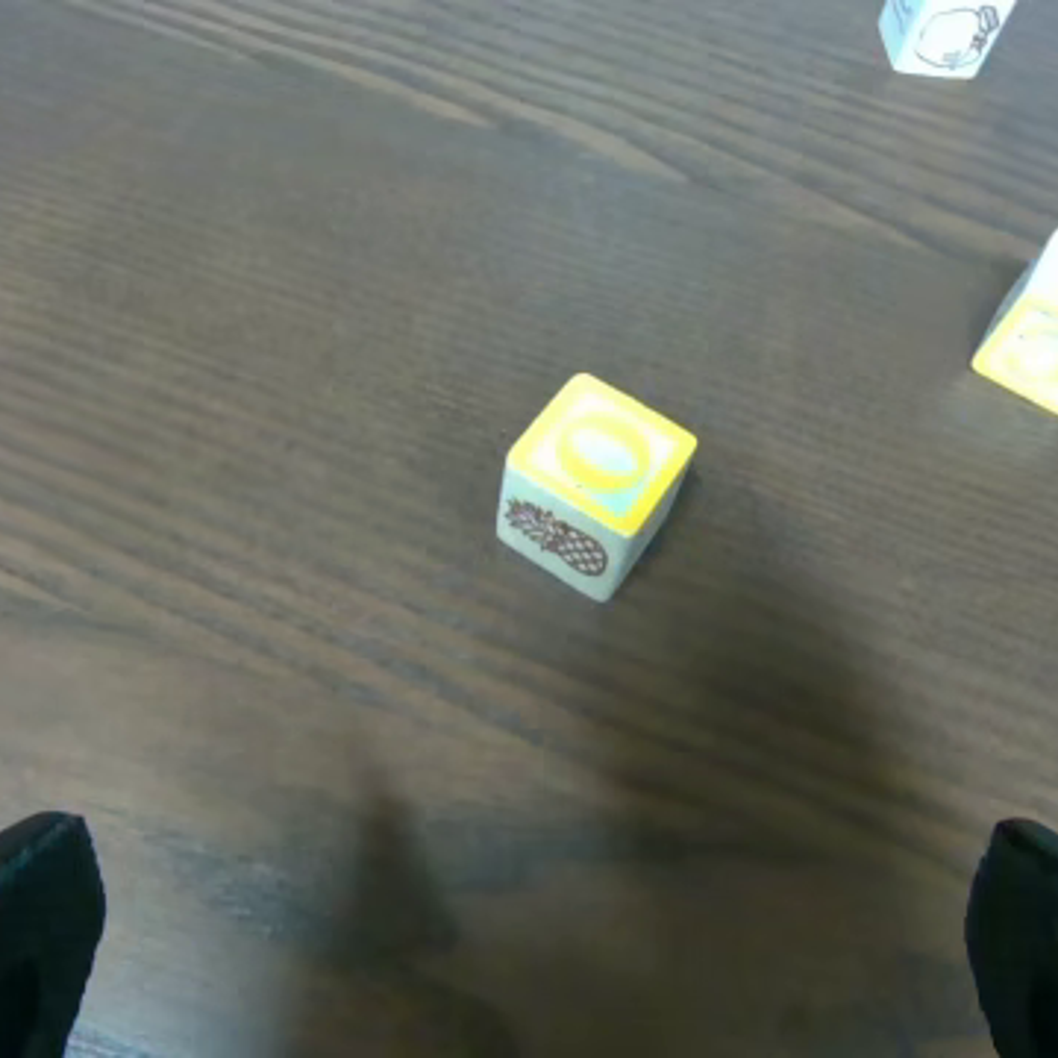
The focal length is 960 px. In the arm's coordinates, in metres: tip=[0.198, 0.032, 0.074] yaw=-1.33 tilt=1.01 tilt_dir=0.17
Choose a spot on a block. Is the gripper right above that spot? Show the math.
Block: pixel (601, 454)
Where the gripper would land: (468, 973)
Gap right in the picture ≈ 0.021 m
Gap up in the picture ≈ 0.092 m
Picture right, in the arm's axes = (cos(yaw), sin(yaw)) = (cos(-1.33), sin(-1.33)) = (0.238, -0.971)
Picture up, in the arm's axes = (-sin(yaw), cos(yaw)) = (0.971, 0.238)
Move = gap right * picture right + gap up * picture up = 0.021 * (0.238, -0.971) + 0.092 * (0.971, 0.238) = (0.094, 0.002) m
Goal = tip + move = (0.198, 0.032) + (0.094, 0.002) = (0.292, 0.034) m
Length of the move = sqrt(0.094^2 + 0.002^2) = 0.094 m
Lined up (within 0.02 m)? 0.094 >= 0.02, so no
